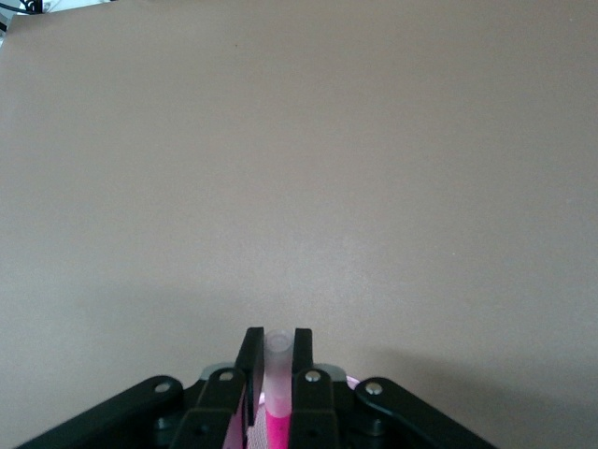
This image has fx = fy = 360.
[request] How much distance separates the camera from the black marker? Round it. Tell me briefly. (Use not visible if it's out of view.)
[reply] not visible
[request] Quick one: depth of point (507, 84)? Round it. Tell me briefly.
[reply] Its depth is about 28 centimetres.
[request] Say which is more distant from the camera: the pink marker or point (125, 405). Tell me briefly. (Use not visible if it's out of view.)
[reply] The pink marker, by depth.
